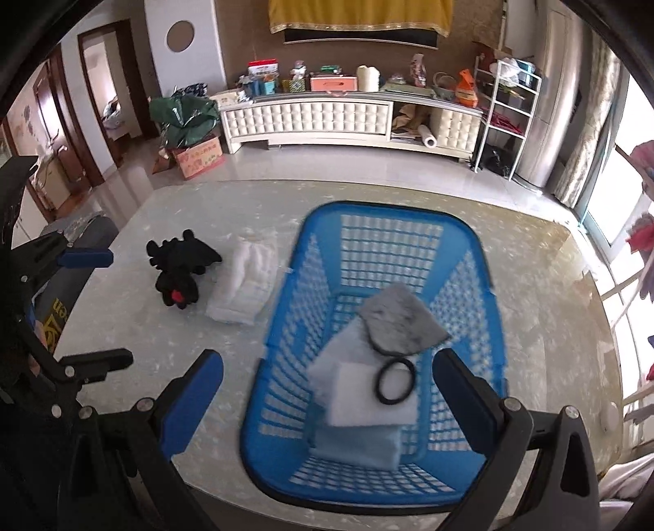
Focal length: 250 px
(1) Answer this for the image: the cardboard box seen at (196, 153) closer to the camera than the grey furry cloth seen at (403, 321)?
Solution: no
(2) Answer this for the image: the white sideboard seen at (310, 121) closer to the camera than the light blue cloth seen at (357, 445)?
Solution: no
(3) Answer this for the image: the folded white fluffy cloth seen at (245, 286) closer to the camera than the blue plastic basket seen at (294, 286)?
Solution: no
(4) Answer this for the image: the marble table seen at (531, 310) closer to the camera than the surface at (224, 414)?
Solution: no
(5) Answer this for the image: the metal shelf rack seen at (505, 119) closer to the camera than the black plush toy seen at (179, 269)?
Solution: no
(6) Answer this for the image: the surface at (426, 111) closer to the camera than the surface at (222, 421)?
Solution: no
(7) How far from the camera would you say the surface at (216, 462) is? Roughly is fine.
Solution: approx. 21 cm
